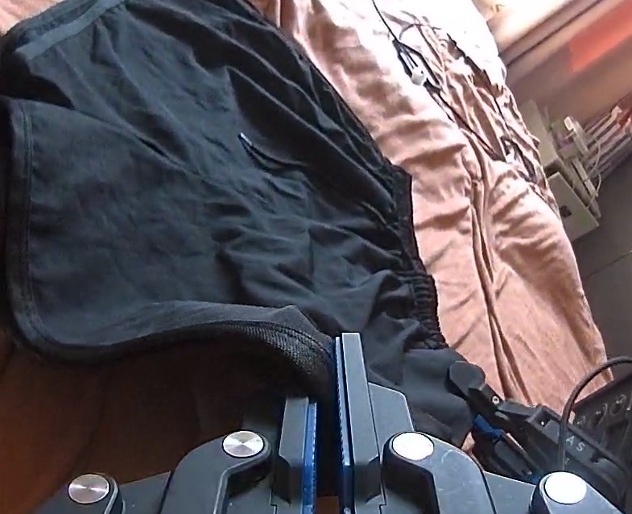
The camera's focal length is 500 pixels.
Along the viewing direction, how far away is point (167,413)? It's about 22.8cm away.
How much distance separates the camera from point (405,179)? Close to 48.9cm.
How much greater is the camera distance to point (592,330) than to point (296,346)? That's about 66.1cm.
